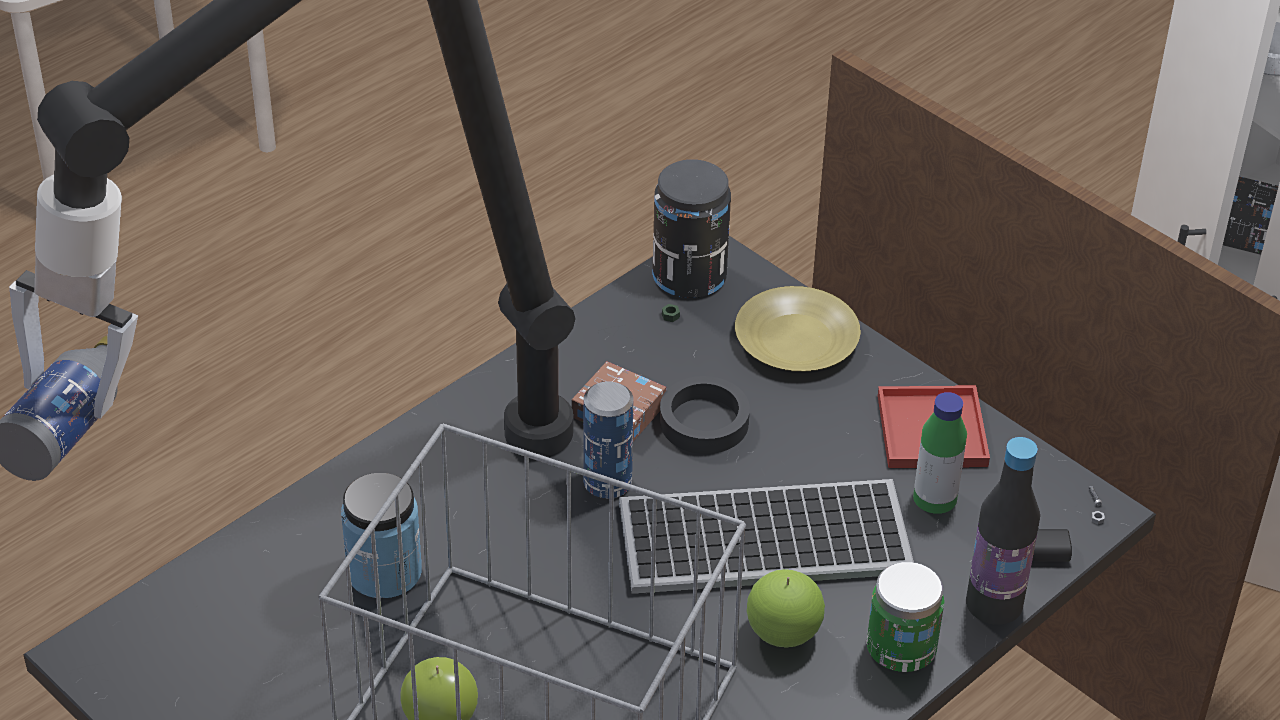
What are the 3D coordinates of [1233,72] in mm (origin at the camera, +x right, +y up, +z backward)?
(746, 361, -3008)

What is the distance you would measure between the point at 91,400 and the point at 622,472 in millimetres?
605

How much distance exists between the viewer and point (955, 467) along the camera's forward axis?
8.389 feet

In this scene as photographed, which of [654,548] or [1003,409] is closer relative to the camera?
[654,548]

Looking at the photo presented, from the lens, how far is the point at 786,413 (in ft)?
8.892

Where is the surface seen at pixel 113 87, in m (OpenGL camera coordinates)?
(-0.451, 0.234, -2.051)

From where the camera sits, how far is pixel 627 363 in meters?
2.766

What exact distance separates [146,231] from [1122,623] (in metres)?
1.739

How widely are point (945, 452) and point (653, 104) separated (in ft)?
5.806

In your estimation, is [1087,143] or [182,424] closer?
[182,424]

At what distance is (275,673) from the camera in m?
2.425

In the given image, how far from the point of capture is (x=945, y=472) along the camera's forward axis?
8.389 ft

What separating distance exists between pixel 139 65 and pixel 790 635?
0.868 m

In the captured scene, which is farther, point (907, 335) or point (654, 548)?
point (907, 335)

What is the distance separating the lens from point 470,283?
3.840 m

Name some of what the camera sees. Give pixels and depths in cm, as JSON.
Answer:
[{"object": "nut", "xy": [669, 310], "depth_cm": 282.9}, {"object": "plate", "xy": [797, 328], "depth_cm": 280.9}]

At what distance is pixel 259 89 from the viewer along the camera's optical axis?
3.987m

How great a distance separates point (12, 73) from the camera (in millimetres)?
4229
